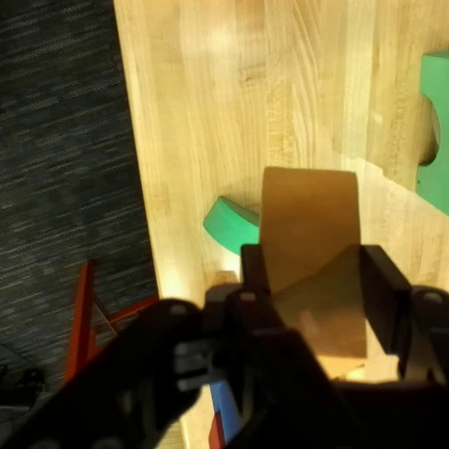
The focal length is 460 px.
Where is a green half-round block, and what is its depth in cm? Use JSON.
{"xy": [231, 226], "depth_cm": 45.6}
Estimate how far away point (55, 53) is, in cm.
126.4
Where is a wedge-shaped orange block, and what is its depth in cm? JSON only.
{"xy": [312, 219], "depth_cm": 17.5}
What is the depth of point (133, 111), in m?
0.431
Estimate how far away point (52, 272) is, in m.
1.521
